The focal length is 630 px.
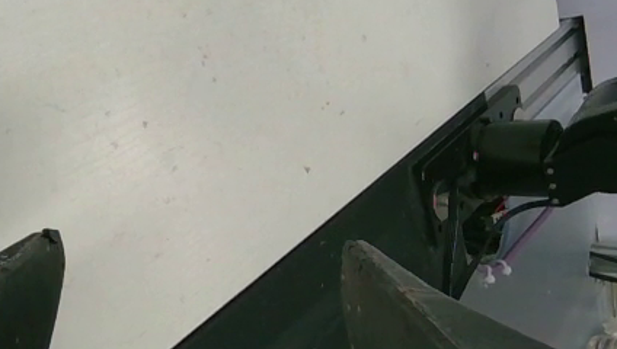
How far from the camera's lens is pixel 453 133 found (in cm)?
52.9

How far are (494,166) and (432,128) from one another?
0.061m

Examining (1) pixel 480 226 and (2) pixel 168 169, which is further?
(1) pixel 480 226

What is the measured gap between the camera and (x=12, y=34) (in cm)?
23.6

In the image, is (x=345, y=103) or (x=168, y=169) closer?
(x=168, y=169)

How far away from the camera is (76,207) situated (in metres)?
0.260

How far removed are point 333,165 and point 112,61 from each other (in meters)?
0.173

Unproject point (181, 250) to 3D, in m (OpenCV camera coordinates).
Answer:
(-0.064, 0.038, 0.308)

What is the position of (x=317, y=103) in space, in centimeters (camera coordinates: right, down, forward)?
(0.4, -4.3, 39.2)

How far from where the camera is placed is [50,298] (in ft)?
0.443

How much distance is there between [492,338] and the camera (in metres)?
0.092

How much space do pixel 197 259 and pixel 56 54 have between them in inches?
4.86

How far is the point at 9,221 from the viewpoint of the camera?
0.237 metres

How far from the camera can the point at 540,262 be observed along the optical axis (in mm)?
691

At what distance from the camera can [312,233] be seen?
1.278 ft

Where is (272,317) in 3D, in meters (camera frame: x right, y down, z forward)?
(-0.021, 0.082, 0.361)

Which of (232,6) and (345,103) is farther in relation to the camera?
(345,103)

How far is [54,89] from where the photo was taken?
25.1 cm

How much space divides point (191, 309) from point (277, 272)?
66 millimetres

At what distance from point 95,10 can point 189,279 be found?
138 millimetres

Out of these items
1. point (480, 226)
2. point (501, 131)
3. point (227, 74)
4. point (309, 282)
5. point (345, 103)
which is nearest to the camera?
point (227, 74)

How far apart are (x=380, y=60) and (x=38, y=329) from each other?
354 millimetres

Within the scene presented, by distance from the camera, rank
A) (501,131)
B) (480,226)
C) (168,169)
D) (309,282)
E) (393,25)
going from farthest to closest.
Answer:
1. (480,226)
2. (501,131)
3. (393,25)
4. (309,282)
5. (168,169)
